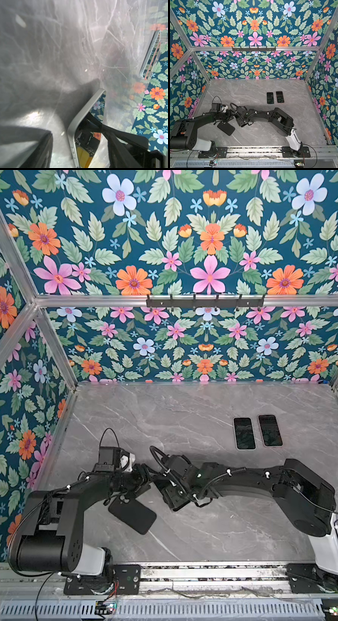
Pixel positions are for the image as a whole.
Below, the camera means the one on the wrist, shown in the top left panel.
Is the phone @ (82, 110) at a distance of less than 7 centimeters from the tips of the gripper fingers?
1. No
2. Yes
2.
